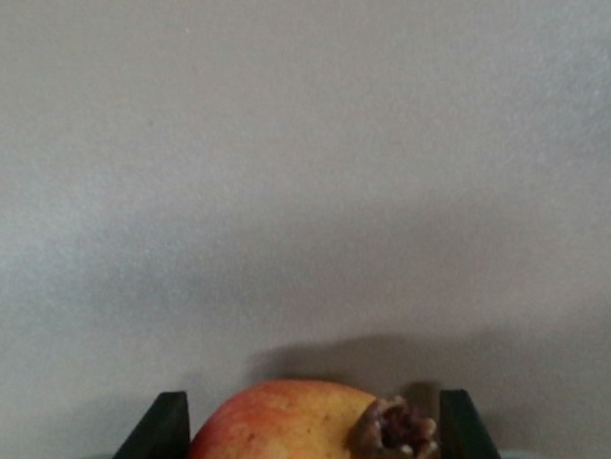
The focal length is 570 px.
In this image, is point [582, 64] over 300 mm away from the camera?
no

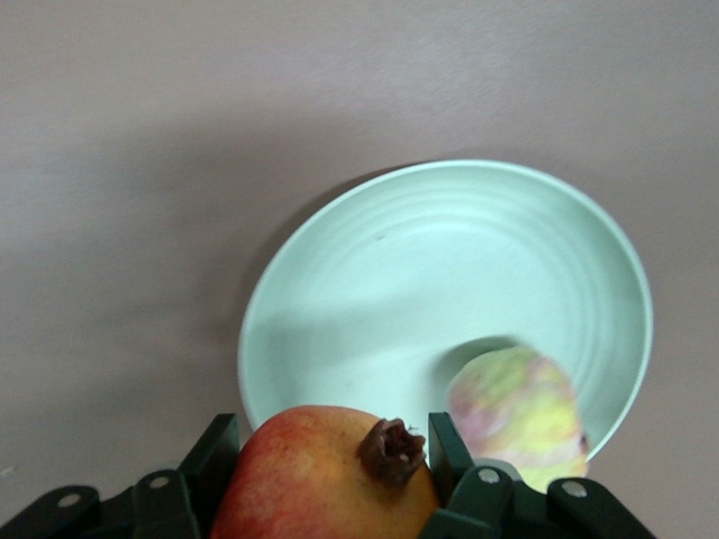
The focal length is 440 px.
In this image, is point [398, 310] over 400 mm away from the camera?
no

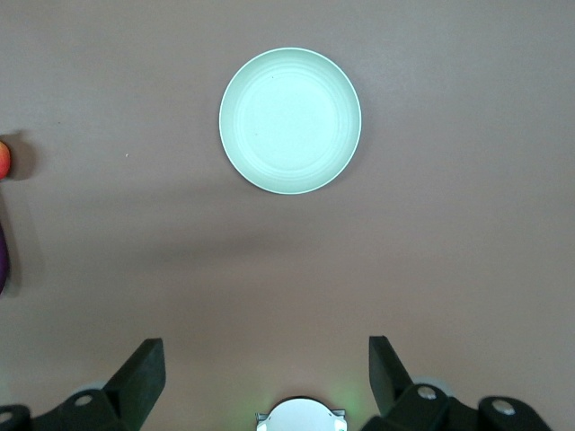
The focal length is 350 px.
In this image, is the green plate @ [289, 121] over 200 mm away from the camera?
yes

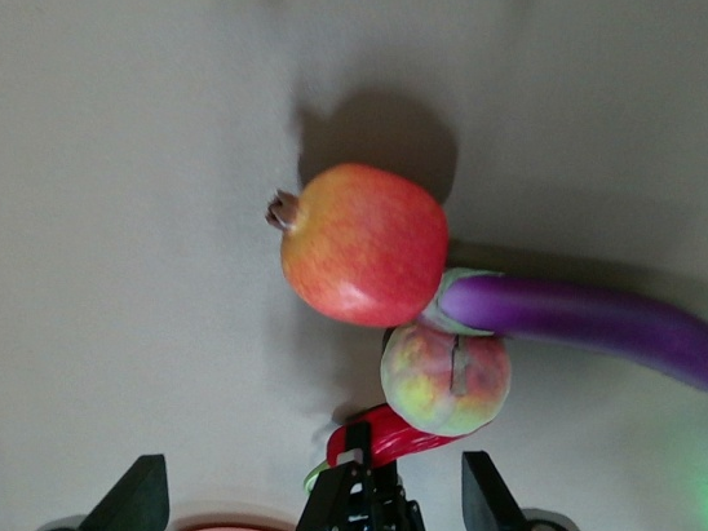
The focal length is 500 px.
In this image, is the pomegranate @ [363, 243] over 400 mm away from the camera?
no

